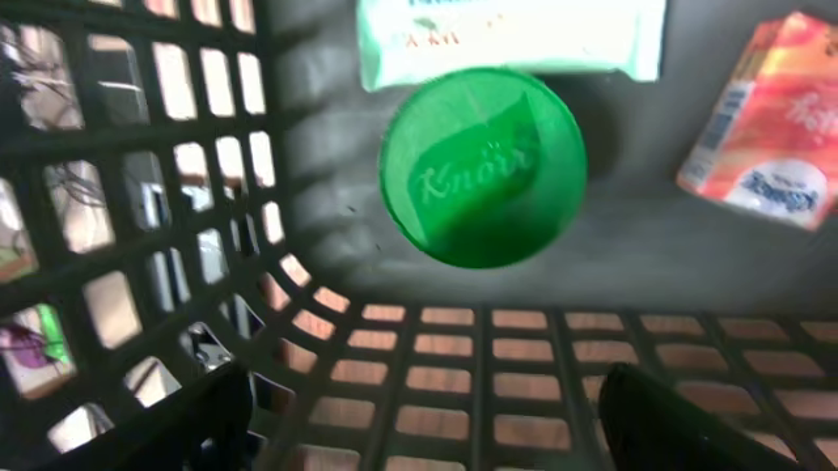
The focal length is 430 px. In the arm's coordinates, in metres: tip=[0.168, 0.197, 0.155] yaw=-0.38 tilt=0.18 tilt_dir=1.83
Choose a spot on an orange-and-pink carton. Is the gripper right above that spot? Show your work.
Orange-and-pink carton: at (767, 124)
Going straight down, the gripper lands at: (449, 220)
Error right in the picture ≈ 0.128 m
Error up in the picture ≈ 0.053 m
Picture right, in the arm's axes = (cos(yaw), sin(yaw)) = (cos(-0.38), sin(-0.38)) = (0.929, -0.371)
Picture up, in the arm's axes = (-sin(yaw), cos(yaw)) = (0.371, 0.929)
Move = error right * picture right + error up * picture up = 0.128 * (0.929, -0.371) + 0.053 * (0.371, 0.929) = (0.139, 0.002) m
Target = tip + move = (0.168, 0.197) + (0.139, 0.002) = (0.307, 0.199) m
Length of the move = sqrt(0.139^2 + 0.002^2) = 0.139 m
Lined up (within 0.02 m)? 0.139 >= 0.02, so no
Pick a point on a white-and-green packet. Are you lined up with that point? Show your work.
White-and-green packet: at (510, 38)
Going straight down, the gripper lands at: (449, 220)
Error right in the picture ≈ 0.024 m
Error up in the picture ≈ 0.086 m
Picture right, in the arm's axes = (cos(yaw), sin(yaw)) = (cos(-0.38), sin(-0.38)) = (0.929, -0.371)
Picture up, in the arm's axes = (-sin(yaw), cos(yaw)) = (0.371, 0.929)
Move = error right * picture right + error up * picture up = 0.024 * (0.929, -0.371) + 0.086 * (0.371, 0.929) = (0.054, 0.071) m
Target = tip + move = (0.168, 0.197) + (0.054, 0.071) = (0.222, 0.268) m
Length of the move = sqrt(0.054^2 + 0.071^2) = 0.089 m
Lined up (within 0.02 m)? 0.089 >= 0.02, so no
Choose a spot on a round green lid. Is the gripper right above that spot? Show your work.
Round green lid: at (483, 166)
Going straight down, the gripper lands at: (449, 220)
Error right in the picture ≈ 0.014 m
Error up in the picture ≈ 0.041 m
Picture right, in the arm's axes = (cos(yaw), sin(yaw)) = (cos(-0.38), sin(-0.38)) = (0.929, -0.371)
Picture up, in the arm's axes = (-sin(yaw), cos(yaw)) = (0.371, 0.929)
Move = error right * picture right + error up * picture up = 0.014 * (0.929, -0.371) + 0.041 * (0.371, 0.929) = (0.028, 0.033) m
Target = tip + move = (0.168, 0.197) + (0.028, 0.033) = (0.196, 0.230) m
Length of the move = sqrt(0.028^2 + 0.033^2) = 0.043 m
Lined up (within 0.02 m)? 0.043 >= 0.02, so no
